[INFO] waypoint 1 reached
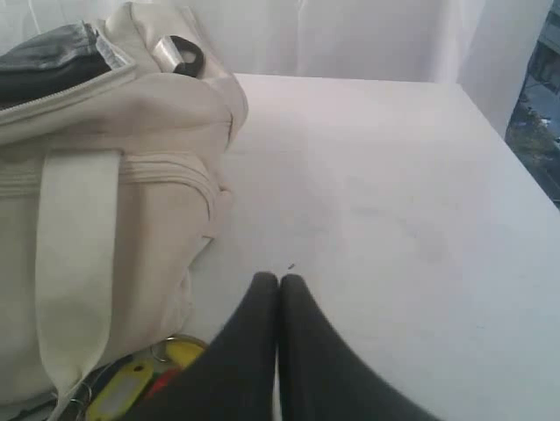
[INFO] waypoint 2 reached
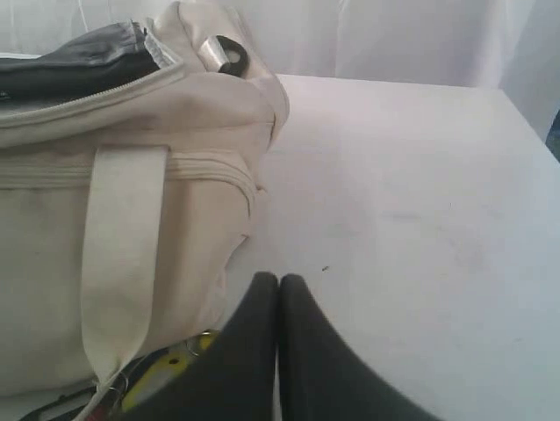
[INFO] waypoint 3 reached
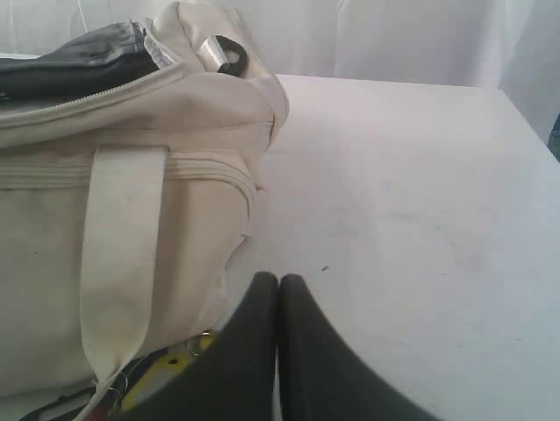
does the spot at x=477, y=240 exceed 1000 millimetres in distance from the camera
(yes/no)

No.

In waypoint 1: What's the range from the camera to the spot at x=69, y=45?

It's 409 millimetres away.

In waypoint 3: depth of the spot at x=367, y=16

The camera is 706 millimetres from the spot at x=367, y=16.

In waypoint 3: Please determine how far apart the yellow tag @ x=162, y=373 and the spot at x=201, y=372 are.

Close to 212 millimetres.

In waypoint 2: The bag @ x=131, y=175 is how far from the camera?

I'd estimate 235 millimetres.

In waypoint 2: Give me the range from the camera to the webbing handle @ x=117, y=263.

The depth is 226 millimetres.

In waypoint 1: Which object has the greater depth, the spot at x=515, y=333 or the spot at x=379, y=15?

The spot at x=379, y=15 lies farther out.

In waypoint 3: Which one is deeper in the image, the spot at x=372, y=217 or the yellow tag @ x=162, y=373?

That would be the spot at x=372, y=217.

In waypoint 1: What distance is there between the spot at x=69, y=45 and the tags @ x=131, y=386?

The distance is about 321 millimetres.

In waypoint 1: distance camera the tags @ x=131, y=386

It's roughly 258 millimetres from the lens.

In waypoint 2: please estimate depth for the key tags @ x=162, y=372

264 millimetres or so.

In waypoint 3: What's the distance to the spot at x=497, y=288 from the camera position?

Looks like 347 millimetres.

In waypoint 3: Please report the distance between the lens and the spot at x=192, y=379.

It's about 69 millimetres away.

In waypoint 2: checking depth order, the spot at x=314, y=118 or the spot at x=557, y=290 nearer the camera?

The spot at x=557, y=290 is nearer the lens.

